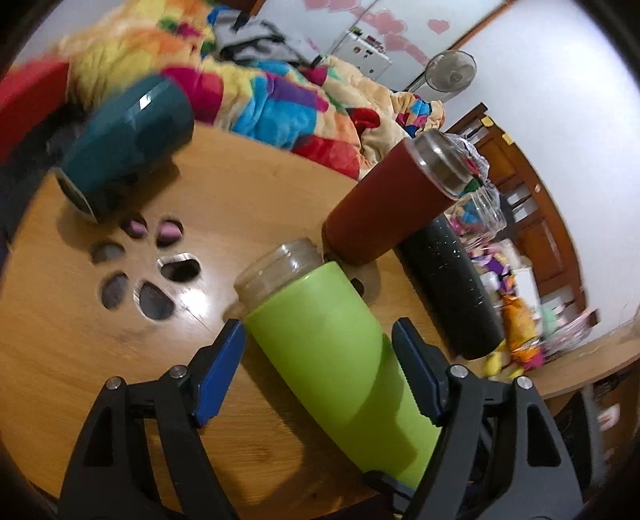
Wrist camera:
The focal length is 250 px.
> The colourful blanket seen at (260, 92) is how far from the camera?
350 mm
> From the camera, how far is the teal cup seen at (128, 140)?
93 mm
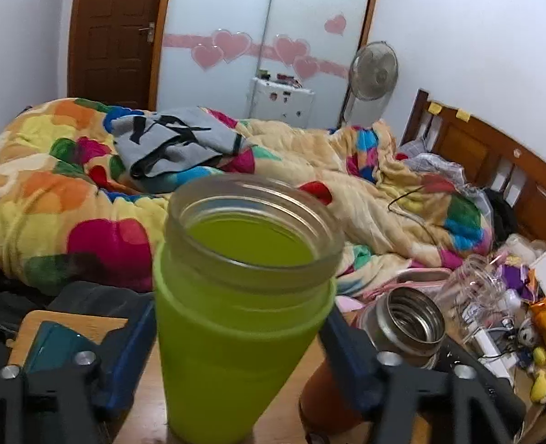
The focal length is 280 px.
> The spot at (40, 234) is how far from the camera?
304 mm
> From the camera, how far is the red flask seen at (332, 401)?
157 mm
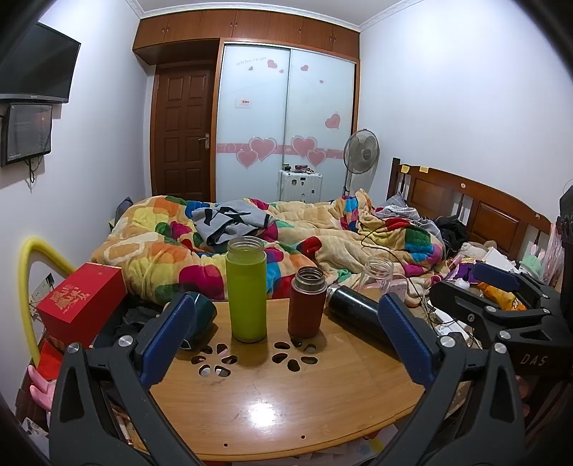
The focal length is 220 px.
> The bench seen at (279, 402) is how far from the camera?
244 mm
> From the camera, how far is the spot at (341, 288)?
428 mm
